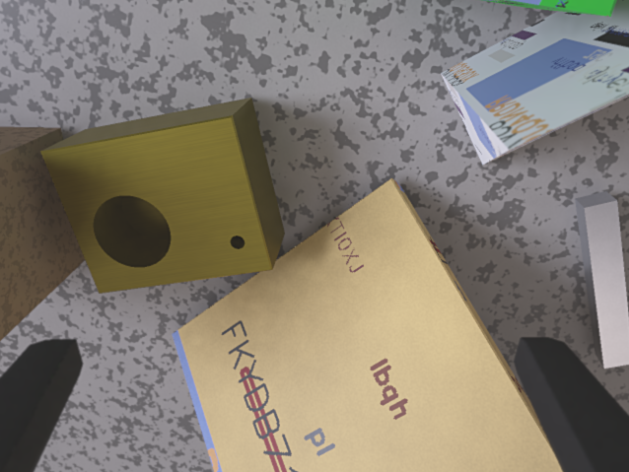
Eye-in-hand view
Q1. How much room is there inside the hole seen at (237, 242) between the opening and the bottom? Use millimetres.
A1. about 8mm

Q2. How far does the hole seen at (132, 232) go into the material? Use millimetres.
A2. about 22mm

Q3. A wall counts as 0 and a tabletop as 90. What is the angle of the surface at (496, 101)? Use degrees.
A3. about 0°

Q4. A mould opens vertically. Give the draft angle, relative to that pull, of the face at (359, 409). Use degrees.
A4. about 46°

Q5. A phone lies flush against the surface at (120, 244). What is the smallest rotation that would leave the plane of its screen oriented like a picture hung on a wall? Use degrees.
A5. about 0°

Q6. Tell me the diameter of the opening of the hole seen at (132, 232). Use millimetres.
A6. about 26mm

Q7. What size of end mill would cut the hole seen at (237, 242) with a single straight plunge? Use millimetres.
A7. about 5mm

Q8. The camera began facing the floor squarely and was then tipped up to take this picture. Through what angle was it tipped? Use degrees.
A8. about 26°

